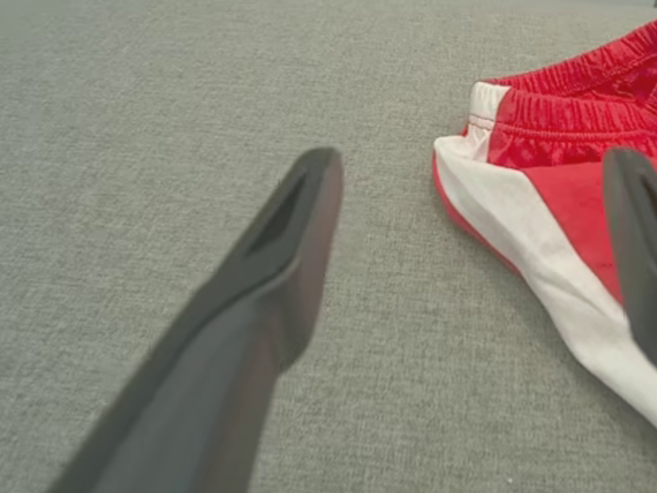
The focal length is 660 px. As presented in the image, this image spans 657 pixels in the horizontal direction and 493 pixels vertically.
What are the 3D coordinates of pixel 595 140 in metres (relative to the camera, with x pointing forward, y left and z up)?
(0.238, -0.103, 0.040)

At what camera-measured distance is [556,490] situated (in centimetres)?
18.5

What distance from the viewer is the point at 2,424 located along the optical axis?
0.219 m

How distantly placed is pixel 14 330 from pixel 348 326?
0.108 meters

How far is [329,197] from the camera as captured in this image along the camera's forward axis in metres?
0.099

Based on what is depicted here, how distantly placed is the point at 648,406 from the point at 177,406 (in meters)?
0.155

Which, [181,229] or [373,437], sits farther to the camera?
[181,229]

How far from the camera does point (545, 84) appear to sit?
280 mm

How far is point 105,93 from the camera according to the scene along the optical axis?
0.342 m

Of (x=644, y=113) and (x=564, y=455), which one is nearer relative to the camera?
(x=564, y=455)

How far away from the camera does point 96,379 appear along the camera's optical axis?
22.5cm

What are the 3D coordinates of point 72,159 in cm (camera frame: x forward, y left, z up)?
(30.3, 10.7, 3.9)

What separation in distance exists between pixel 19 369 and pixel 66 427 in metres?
0.028

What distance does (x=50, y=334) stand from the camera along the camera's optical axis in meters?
0.238

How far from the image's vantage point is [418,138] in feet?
0.955

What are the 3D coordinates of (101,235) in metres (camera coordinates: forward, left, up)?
(0.266, 0.082, 0.006)

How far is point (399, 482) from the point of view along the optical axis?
19.2cm

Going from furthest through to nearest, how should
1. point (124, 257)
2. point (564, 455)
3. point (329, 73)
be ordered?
1. point (329, 73)
2. point (124, 257)
3. point (564, 455)

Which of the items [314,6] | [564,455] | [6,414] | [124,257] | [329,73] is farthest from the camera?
[314,6]

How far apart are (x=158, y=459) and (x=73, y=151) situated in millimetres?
265

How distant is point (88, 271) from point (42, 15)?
0.822ft

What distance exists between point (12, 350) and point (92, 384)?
0.105ft

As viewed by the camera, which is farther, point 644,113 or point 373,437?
point 644,113
